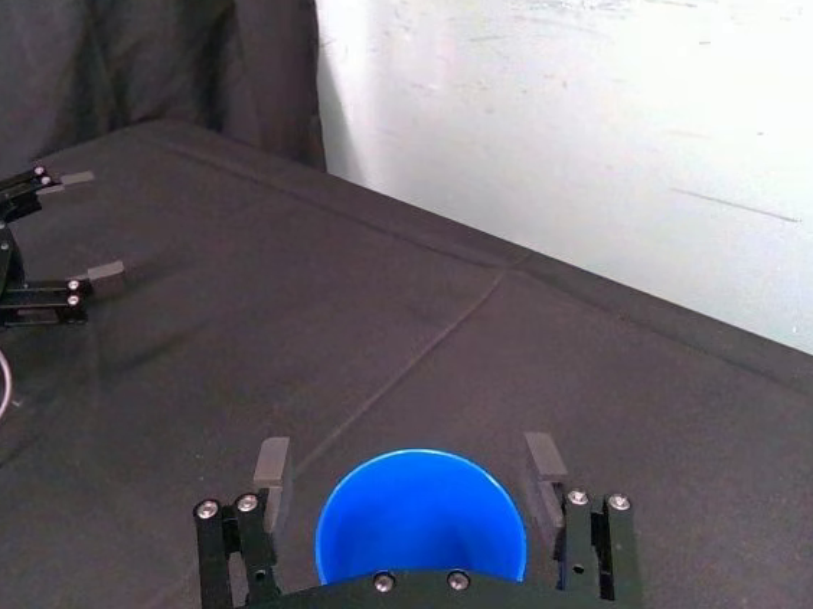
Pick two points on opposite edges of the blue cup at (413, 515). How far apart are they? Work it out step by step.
Physical size ≈ 6.7 cm
Opposite edges: (320, 517), (518, 514)
Apparent size = √((518 − 320)² + (517 − 514)²) = 198 px
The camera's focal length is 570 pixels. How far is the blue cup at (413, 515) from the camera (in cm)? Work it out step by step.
Distance = focal length × physical size ÷ apparent size = 570 × 6.7 ÷ 198 = 19.3 cm
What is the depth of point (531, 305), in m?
0.416
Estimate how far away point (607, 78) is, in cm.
62.2
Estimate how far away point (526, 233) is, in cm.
80.5
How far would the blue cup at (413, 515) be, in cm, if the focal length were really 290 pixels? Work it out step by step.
Distance = focal length × physical size ÷ apparent size = 290 × 6.7 ÷ 198 = 9.8 cm
